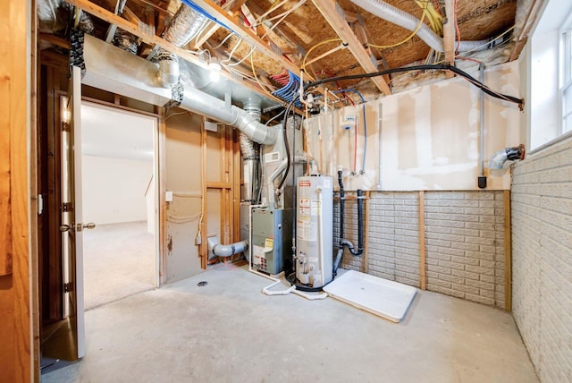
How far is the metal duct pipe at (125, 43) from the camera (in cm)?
192.9
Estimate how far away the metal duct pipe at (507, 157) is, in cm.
189.8
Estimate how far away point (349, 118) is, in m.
2.873
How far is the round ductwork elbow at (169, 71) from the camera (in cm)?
194.0
